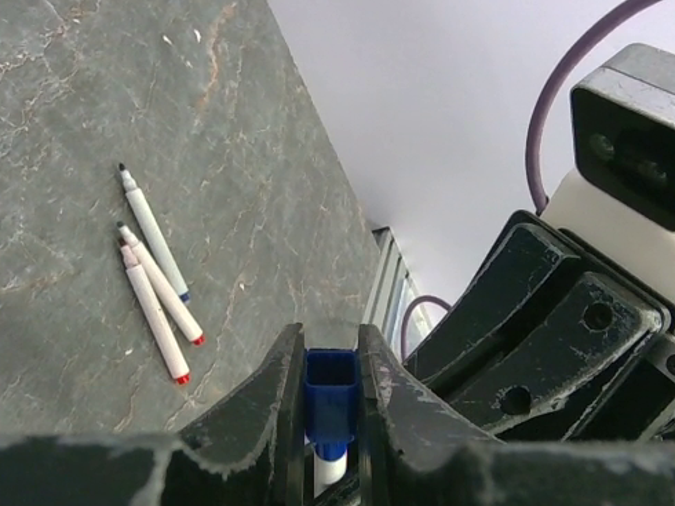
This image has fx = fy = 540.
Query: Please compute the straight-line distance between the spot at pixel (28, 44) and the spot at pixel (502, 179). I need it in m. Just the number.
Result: 0.553
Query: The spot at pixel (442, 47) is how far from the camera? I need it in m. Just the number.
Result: 0.616
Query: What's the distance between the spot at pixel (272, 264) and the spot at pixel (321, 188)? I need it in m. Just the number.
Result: 0.167
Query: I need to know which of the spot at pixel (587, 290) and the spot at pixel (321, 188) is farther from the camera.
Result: spot at pixel (321, 188)
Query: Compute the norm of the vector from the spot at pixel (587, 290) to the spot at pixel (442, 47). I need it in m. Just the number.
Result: 0.527
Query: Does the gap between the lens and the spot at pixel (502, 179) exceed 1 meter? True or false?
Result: false
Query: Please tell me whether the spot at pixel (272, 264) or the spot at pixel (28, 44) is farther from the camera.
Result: spot at pixel (272, 264)
